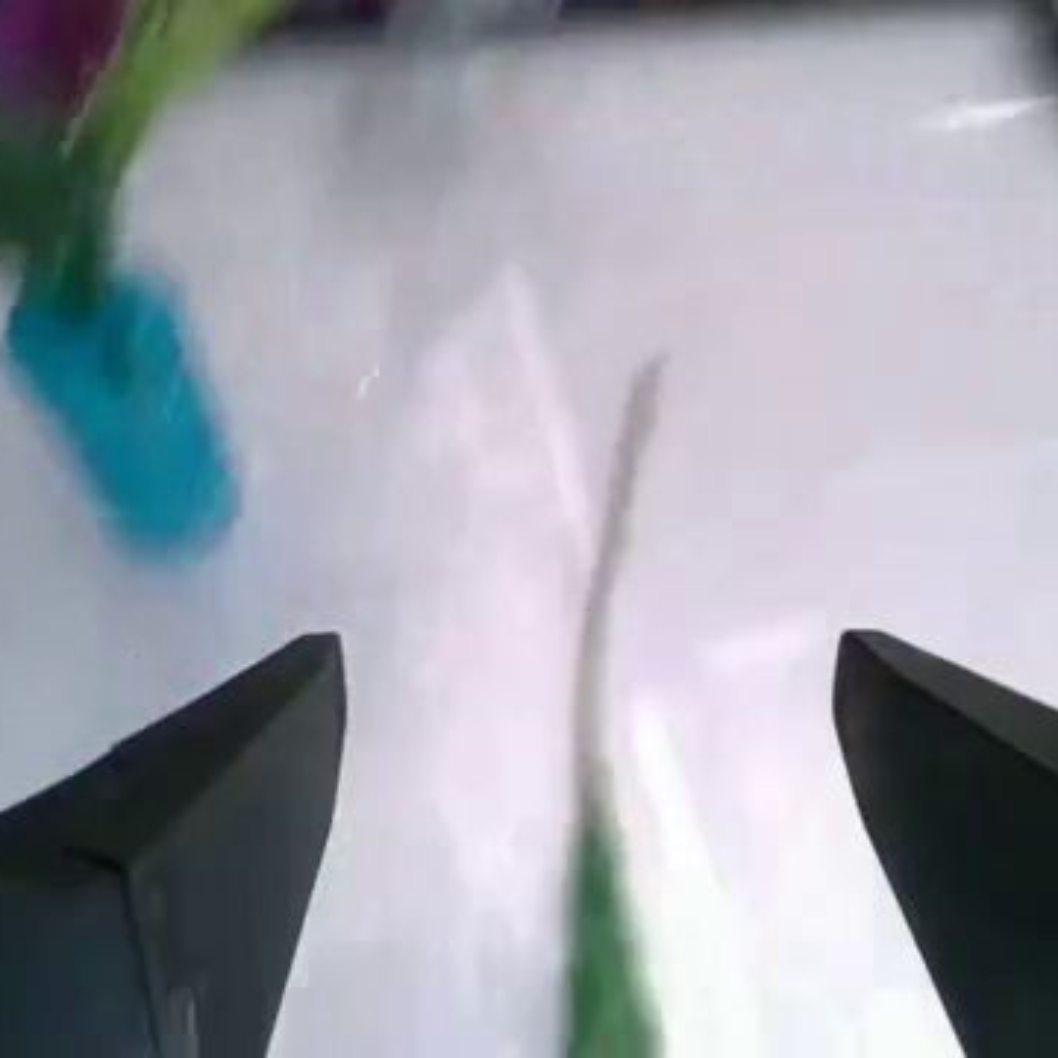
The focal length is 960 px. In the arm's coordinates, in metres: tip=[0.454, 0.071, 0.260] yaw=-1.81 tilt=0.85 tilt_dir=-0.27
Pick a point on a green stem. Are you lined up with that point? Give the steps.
Green stem: pixel (603, 936)
Spot straight below the gripper: (491, 919)
Gap right in the picture ≈ 0.040 m
Gap up in the picture ≈ -0.005 m
Picture right, in the arm's axes = (cos(yaw), sin(yaw)) = (cos(-1.81), sin(-1.81)) = (-0.237, -0.972)
Picture up, in the arm's axes = (-sin(yaw), cos(yaw)) = (0.972, -0.237)
Move = gap right · picture right + gap up · picture up = 0.040 · (-0.237, -0.972) + (-0.005) · (0.972, -0.237) = (-0.014, -0.038) m
New position = tip + move = (0.454, 0.071) + (-0.014, -0.038) = (0.440, 0.033) m
Length of the move = √((-0.014)² + (-0.038)²) = 0.040 m
Lined up (within 0.02 m)? 0.040 ≥ 0.02, so no
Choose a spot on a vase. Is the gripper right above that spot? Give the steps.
Vase: pixel (133, 412)
Spot straight below the gripper: (491, 919)
Gap right in the picture ≈ -0.129 m
Gap up in the picture ≈ 0.154 m
Picture right, in the arm's axes = (cos(yaw), sin(yaw)) = (cos(-1.81), sin(-1.81)) = (-0.237, -0.972)
Picture up, in the arm's axes = (-sin(yaw), cos(yaw)) = (0.972, -0.237)
Move = gap right · picture right + gap up · picture up = -0.129 · (-0.237, -0.972) + 0.154 · (0.972, -0.237) = (0.180, 0.089) m
New position = tip + move = (0.454, 0.071) + (0.180, 0.089) = (0.634, 0.160) m
Length of the move = √(0.180² + 0.089²) = 0.201 m
Lined up (within 0.02 m)? 0.201 ≥ 0.02, so no
